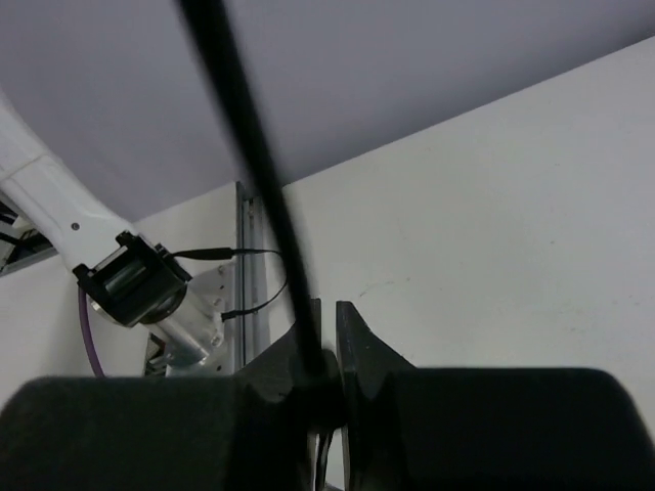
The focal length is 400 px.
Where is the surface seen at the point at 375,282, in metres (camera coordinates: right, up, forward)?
(0.049, -0.039, 0.459)

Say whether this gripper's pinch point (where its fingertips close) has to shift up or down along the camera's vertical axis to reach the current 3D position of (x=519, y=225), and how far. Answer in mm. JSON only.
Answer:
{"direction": "up", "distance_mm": 49}

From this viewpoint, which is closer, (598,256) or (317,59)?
(598,256)

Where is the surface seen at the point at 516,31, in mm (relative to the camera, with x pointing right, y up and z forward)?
(272, 322, 590)

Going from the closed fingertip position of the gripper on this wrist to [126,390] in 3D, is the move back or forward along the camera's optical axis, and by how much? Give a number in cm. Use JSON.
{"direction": "back", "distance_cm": 11.4}

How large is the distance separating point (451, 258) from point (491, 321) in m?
0.089

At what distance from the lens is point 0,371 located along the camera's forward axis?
57.2cm

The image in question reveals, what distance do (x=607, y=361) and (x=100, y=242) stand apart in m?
0.442

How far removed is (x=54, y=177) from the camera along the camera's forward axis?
33.9 cm

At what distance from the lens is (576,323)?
35.4 cm

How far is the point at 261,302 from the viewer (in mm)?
499

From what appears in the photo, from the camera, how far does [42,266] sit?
73.2cm

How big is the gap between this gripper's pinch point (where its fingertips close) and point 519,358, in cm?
27.2

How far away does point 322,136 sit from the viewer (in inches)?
25.91

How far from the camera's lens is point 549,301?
37.6 centimetres

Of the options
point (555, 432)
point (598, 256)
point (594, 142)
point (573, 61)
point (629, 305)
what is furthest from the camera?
point (573, 61)

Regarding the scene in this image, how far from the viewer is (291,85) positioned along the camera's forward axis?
0.595 metres

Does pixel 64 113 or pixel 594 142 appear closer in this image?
pixel 594 142

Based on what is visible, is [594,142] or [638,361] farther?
[594,142]

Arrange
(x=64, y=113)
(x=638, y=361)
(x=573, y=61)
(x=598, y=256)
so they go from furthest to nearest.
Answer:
1. (x=573, y=61)
2. (x=64, y=113)
3. (x=598, y=256)
4. (x=638, y=361)

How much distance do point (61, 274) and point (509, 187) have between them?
2.370ft

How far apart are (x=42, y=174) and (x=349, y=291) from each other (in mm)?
314

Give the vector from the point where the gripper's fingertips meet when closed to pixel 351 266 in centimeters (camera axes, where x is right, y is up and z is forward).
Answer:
(2.5, 0.2, 33.8)

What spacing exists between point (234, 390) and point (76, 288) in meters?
0.731

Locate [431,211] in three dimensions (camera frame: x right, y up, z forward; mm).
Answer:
(124, 47, 504)

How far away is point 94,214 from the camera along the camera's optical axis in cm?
35.3

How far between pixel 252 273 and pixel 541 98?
482mm
